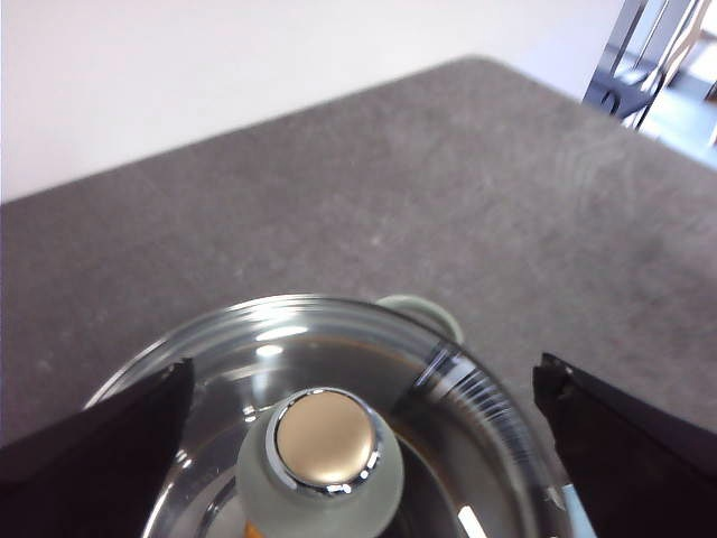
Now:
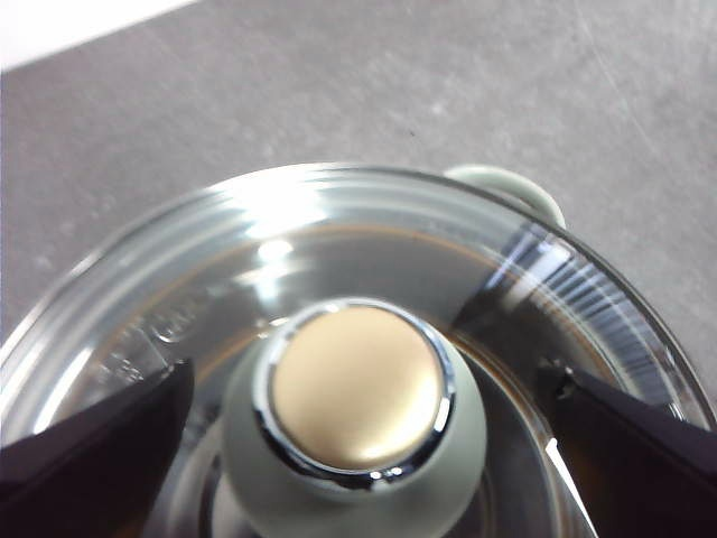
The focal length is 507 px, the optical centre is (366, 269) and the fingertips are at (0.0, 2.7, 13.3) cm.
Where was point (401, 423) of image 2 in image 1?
[351, 460]
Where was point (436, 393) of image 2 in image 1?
[371, 445]
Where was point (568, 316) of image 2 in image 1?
[473, 413]
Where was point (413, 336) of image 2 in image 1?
[360, 411]
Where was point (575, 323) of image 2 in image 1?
[478, 419]
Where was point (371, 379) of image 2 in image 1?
[334, 435]
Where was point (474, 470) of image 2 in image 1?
[393, 499]
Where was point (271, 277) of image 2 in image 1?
[257, 374]
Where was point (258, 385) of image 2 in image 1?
[270, 431]
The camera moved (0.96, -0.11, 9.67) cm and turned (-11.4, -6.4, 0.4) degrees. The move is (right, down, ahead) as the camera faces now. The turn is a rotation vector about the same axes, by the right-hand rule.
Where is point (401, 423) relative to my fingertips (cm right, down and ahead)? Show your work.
Match in image 1: (351, 460)
Lens distortion: small
Without the rotation = (351, 460) rotated by (11.4, 6.4, -0.4) degrees = (408, 352)
Disparity in y = 352 - 423 = -71 px
Pixels from centre = 352 - 269 = 83 px
Depth = (focal length * move down - pixels from centre * move ahead) / disparity = (507 * (-0.11) - 83 * 9.67) / (-71) = (-55.77 - 802.61) / (-71) = -858.38 / (-71) = 12.1 cm
Right of the camera = (x - centre x) * depth / focal length = (401 - 366) * 12.1 / 507 = 0.8 cm
Down from the camera = (y - centre y) * depth / focal length = (423 - 269) * 12.1 / 507 = 3.7 cm
Offset = (right, down, depth) - fingertips = (0.8, 3.7, 12.1) - (0.0, 2.7, 13.3) = (0.8, 1.0, -1.2) cm
Would the fingertips close on that exact spot? yes
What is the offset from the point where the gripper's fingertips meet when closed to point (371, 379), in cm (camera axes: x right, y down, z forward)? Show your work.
Match in image 1: (334, 435)
Lens distortion: small
Without the rotation = (334, 435) rotated by (11.4, 6.4, -0.4) degrees = (392, 329)
Disparity in y = 329 - 379 = -50 px
Pixels from centre = 329 - 269 = 60 px
Depth = (focal length * move down - pixels from centre * move ahead) / disparity = (507 * (-0.11) - 60 * 9.67) / (-50) = (-55.77 - 580.2) / (-50) = -635.97 / (-50) = 12.7 cm
Right of the camera = (x - centre x) * depth / focal length = (371 - 366) * 12.7 / 507 = 0.1 cm
Down from the camera = (y - centre y) * depth / focal length = (379 - 269) * 12.7 / 507 = 2.8 cm
Offset = (right, down, depth) - fingertips = (0.1, 2.8, 12.7) - (0.0, 2.7, 13.3) = (0.1, 0.1, -0.6) cm
Would the fingertips close on that exact spot? yes
